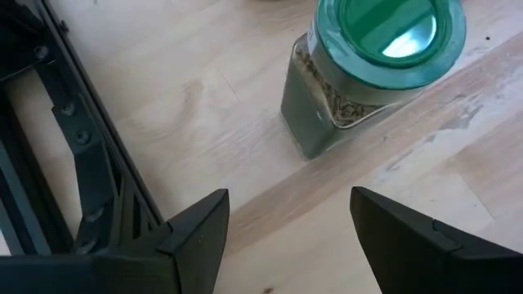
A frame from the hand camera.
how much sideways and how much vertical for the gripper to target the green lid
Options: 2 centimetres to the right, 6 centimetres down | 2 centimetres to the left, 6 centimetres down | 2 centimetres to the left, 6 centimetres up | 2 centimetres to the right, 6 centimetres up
2 centimetres to the right, 6 centimetres up

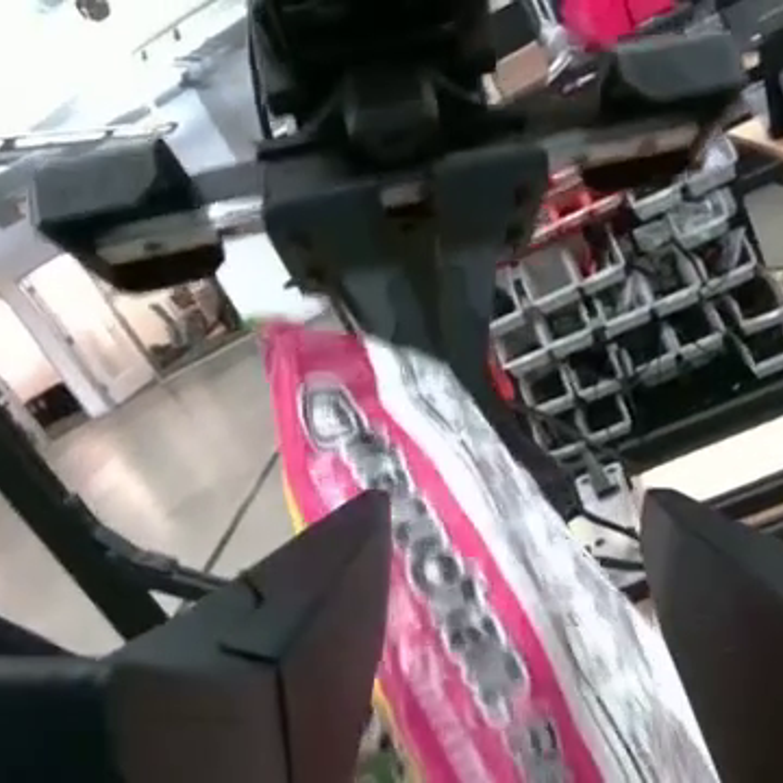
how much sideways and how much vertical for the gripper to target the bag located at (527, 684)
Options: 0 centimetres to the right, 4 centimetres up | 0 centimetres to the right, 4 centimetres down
0 centimetres to the right, 4 centimetres down

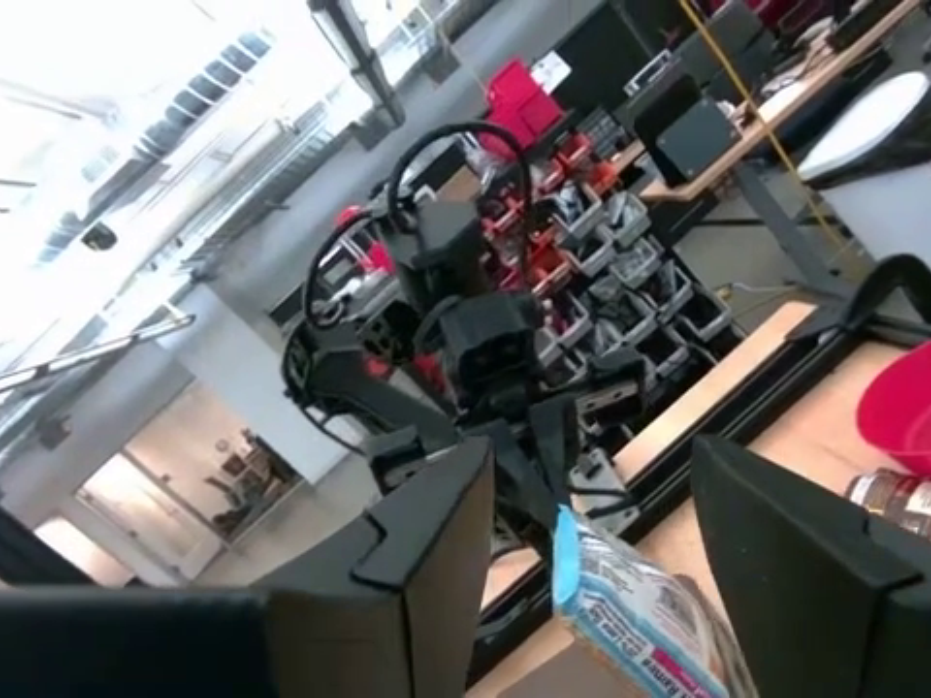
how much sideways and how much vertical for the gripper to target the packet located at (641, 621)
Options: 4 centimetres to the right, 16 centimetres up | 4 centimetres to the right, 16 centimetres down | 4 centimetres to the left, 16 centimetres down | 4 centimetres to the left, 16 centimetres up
4 centimetres to the right, 16 centimetres down

